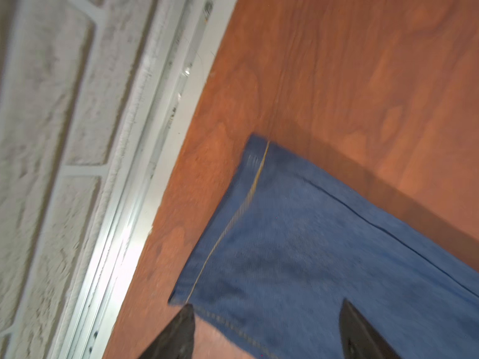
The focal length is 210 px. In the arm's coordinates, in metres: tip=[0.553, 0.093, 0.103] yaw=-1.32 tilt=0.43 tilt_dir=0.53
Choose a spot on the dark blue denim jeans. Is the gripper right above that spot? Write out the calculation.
Dark blue denim jeans: pixel (297, 247)
Spot straight below the gripper: (278, 251)
Gap right in the image ≈ 0.015 m
Gap up in the image ≈ 0.003 m
Image right, in the arm's axes = (cos(yaw), sin(yaw)) = (cos(-1.32), sin(-1.32)) = (0.248, -0.969)
Image up, in the arm's axes = (-sin(yaw), cos(yaw)) = (0.969, 0.248)
Move = gap right × image right + gap up × image up = 0.015 × (0.248, -0.969) + 0.003 × (0.969, 0.248) = (0.007, -0.014) m
New position = tip + move = (0.553, 0.093) + (0.007, -0.014) = (0.560, 0.079) m
Distance to move = √(0.007² + (-0.014)²) = 0.016 m
Lined up (within 0.02 m)? 0.016 < 0.02, so yes
